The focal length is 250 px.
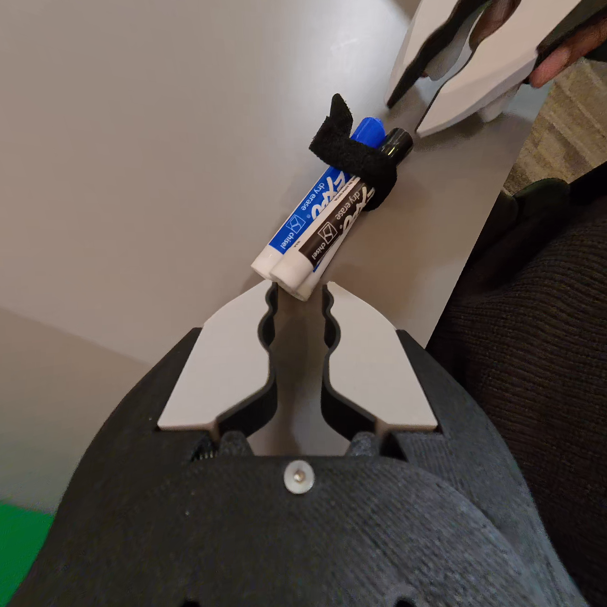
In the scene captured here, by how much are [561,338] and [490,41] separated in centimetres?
18.5

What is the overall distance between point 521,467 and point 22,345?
30.6cm

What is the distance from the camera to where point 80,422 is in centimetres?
13.3

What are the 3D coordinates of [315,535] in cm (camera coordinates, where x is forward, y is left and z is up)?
(4.3, -0.2, -3.9)

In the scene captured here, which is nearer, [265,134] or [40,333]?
[40,333]

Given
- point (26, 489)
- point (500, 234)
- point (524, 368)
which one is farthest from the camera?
point (500, 234)

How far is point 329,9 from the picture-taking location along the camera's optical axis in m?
0.19

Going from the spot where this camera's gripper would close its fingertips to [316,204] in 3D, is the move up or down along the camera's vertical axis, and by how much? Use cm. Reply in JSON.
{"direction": "up", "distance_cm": 4.8}

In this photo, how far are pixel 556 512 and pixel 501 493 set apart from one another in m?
0.19

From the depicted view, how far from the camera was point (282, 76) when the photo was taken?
174 millimetres

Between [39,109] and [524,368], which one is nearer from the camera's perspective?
[39,109]

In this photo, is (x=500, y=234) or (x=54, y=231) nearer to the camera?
(x=54, y=231)

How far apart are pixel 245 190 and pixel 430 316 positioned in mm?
160

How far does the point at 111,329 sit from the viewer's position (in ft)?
0.46

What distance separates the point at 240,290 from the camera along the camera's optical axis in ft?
0.52

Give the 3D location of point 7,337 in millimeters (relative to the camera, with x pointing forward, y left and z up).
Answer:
(127, 148, -17)

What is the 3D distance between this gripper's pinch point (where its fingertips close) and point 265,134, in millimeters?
109

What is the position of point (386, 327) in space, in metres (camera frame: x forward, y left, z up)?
(0.095, -0.031, -0.009)

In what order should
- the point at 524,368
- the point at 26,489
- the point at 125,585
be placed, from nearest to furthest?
the point at 125,585
the point at 26,489
the point at 524,368

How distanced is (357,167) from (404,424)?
0.13 meters

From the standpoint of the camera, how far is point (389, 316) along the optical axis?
0.18m

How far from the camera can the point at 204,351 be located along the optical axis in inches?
3.32

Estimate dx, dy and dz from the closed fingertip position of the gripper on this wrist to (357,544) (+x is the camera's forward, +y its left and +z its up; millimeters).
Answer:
(-103, -10, -49)

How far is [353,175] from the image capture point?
145 mm

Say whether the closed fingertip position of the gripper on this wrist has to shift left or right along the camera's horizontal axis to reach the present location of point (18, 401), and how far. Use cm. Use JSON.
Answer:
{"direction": "left", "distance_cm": 14.0}

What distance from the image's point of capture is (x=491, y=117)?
17.1 cm

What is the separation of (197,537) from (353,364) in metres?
0.05
